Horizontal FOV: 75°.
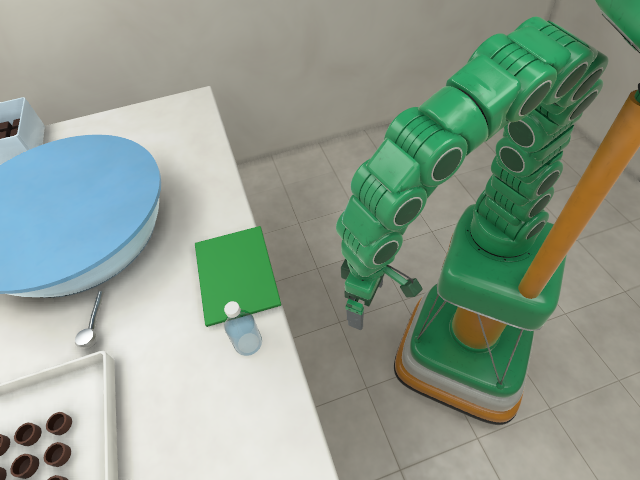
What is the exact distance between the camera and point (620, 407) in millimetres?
1677

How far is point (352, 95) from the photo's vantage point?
261.7cm

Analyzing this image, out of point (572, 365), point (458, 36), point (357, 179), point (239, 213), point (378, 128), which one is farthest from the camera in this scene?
point (378, 128)

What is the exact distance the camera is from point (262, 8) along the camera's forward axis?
81.25 inches

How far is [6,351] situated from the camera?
1.068m

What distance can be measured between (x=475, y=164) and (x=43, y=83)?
236.6cm

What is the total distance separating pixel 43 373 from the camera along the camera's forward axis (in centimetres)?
97.8

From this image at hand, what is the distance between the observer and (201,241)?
48.42 inches

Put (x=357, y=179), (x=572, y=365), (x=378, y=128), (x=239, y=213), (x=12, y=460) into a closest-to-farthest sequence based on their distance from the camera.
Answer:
(x=357, y=179) < (x=12, y=460) < (x=239, y=213) < (x=572, y=365) < (x=378, y=128)

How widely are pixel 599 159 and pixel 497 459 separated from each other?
1328 millimetres

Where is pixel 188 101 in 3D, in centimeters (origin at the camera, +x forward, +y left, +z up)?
(170.6, 53.6, 56.4)

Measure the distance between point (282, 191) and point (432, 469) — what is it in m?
1.647

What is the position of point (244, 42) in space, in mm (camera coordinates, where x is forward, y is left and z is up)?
(2158, 389, 1017)

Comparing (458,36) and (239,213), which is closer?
(239,213)

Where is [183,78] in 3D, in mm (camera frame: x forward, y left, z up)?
(2193, 715, 846)

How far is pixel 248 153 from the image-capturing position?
2687 millimetres

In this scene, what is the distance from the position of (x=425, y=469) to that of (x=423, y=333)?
512 millimetres

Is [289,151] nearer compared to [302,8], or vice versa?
[302,8]

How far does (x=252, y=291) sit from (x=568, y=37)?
33.67 inches

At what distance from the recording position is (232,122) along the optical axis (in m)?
2.482

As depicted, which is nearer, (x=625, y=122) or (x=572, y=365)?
(x=625, y=122)

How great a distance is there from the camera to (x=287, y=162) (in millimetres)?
2709

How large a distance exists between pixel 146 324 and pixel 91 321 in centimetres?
14.2
